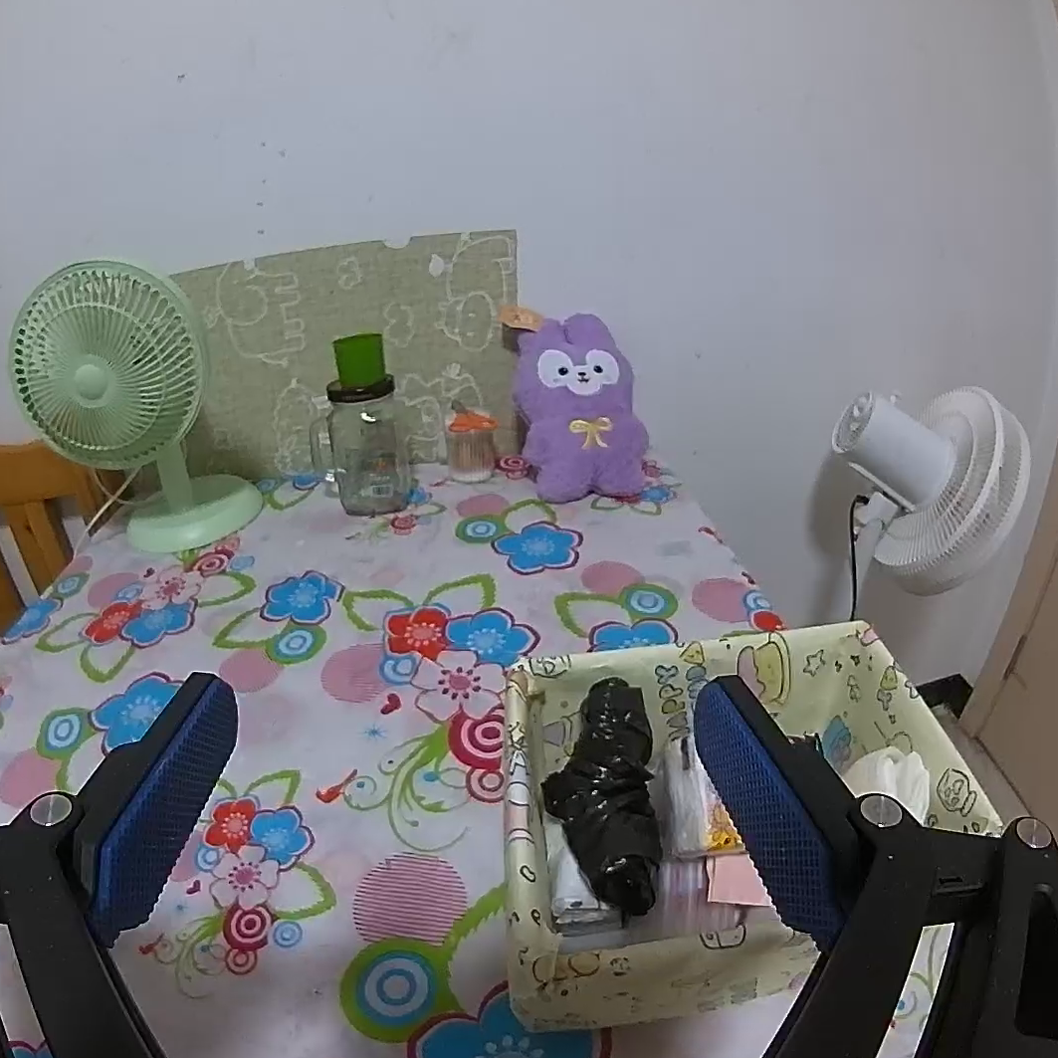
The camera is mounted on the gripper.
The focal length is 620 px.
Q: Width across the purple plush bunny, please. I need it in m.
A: 0.128
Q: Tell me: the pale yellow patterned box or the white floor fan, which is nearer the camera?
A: pale yellow patterned box
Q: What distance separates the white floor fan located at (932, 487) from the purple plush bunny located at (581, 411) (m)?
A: 0.464
